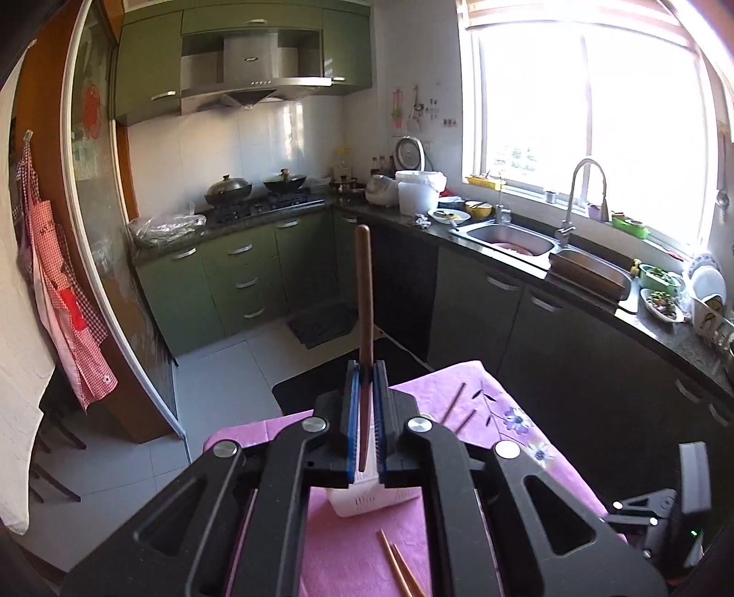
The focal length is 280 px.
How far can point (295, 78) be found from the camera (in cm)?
128.5

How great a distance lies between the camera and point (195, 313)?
1.520 meters

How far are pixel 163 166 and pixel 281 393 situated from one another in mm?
1703

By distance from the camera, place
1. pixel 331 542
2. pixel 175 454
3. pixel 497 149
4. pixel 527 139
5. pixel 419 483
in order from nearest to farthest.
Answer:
pixel 419 483, pixel 331 542, pixel 175 454, pixel 527 139, pixel 497 149

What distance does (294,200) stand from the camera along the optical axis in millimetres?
1744

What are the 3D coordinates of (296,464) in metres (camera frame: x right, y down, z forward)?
(-0.017, 0.041, 0.061)

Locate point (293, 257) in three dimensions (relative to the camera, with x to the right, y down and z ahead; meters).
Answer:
(-0.451, -0.279, 1.753)

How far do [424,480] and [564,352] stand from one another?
0.958 metres

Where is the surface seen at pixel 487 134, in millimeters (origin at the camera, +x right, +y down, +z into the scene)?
(741, -996, 1356)

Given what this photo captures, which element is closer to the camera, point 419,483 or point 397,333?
point 419,483

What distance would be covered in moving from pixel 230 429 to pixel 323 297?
1.612 m

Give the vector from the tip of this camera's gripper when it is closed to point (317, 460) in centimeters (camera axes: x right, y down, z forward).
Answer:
(-1.2, 0.9, -6.3)

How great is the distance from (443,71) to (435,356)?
66.38 inches

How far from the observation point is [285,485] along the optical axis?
2.11 inches

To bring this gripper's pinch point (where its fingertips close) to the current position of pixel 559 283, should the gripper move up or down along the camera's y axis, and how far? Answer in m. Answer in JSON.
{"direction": "up", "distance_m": 0.090}

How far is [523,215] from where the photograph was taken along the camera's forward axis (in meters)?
1.260

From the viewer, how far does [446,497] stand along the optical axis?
5.0cm

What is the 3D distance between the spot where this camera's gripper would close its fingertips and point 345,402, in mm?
42

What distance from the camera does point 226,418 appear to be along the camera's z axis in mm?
1269

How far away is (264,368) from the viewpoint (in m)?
1.601

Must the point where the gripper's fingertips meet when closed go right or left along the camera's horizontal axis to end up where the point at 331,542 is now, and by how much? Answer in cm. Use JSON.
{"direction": "left", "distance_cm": 4.6}

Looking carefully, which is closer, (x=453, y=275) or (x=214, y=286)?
(x=453, y=275)

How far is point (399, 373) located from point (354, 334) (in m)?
0.473

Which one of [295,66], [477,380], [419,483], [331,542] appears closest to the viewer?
[419,483]

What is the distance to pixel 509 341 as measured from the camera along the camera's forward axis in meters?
0.958

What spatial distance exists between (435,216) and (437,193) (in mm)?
155

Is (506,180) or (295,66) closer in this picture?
(506,180)
